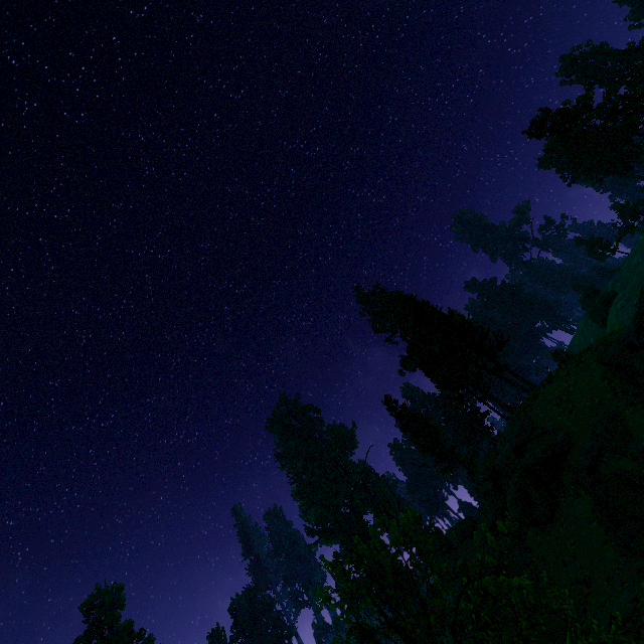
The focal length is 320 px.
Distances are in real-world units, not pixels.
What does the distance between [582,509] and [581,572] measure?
3373 mm

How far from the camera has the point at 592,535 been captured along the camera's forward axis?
690 inches

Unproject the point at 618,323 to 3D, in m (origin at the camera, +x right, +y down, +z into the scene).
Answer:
(46.53, 0.24, 50.56)

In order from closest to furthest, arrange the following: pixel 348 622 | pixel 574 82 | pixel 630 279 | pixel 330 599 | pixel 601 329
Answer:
1. pixel 330 599
2. pixel 348 622
3. pixel 630 279
4. pixel 601 329
5. pixel 574 82

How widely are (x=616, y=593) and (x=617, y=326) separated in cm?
4972

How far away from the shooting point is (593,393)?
1936 centimetres

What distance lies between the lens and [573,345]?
73.4 metres

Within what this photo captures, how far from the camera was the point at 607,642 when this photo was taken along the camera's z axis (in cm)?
640

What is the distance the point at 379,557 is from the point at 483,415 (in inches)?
1333

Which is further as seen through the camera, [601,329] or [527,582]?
[601,329]

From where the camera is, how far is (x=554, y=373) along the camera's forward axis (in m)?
23.3

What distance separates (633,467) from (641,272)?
54.7 m

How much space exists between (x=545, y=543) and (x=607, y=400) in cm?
1097

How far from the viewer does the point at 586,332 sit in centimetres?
6744

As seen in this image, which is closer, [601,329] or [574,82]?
[601,329]

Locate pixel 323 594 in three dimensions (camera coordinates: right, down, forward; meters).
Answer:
(0.04, 6.51, 7.70)

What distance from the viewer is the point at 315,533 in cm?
7638

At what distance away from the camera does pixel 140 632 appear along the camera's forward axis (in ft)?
227

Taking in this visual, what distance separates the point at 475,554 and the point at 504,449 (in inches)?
528

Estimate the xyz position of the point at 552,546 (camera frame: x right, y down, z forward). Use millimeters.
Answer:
(14971, 14580, 20875)

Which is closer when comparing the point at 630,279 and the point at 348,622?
the point at 348,622

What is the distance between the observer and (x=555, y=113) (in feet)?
135

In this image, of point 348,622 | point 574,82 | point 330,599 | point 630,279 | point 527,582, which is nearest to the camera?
point 527,582
